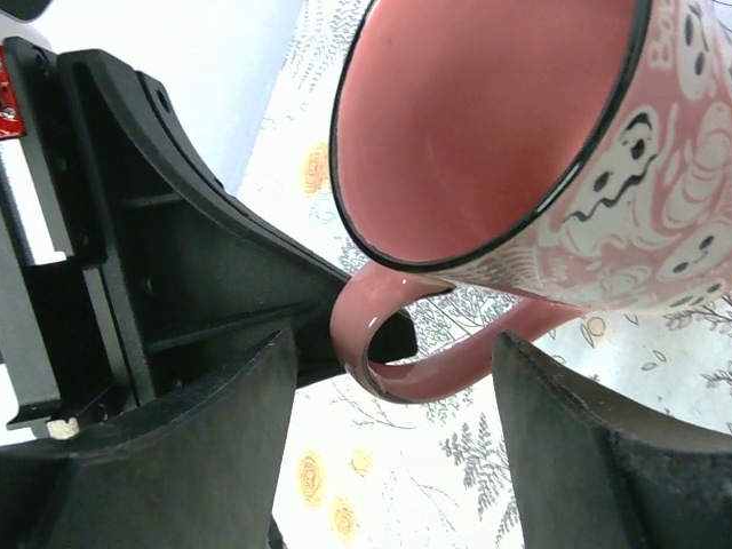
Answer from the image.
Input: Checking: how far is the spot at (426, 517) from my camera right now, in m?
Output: Around 0.243 m
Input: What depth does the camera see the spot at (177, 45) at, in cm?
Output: Around 45.0 cm
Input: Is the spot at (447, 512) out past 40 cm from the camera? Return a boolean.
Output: False
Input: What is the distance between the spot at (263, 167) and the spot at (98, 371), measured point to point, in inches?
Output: Around 13.3 in
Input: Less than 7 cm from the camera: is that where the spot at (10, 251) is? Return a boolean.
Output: False
